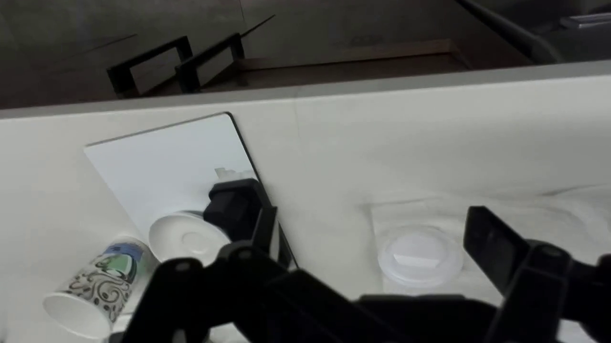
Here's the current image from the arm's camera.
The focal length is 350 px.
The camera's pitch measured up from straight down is 35 deg.
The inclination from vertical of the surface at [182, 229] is 86 deg.
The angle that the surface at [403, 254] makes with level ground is 5 deg.
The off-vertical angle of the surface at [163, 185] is 89 deg.
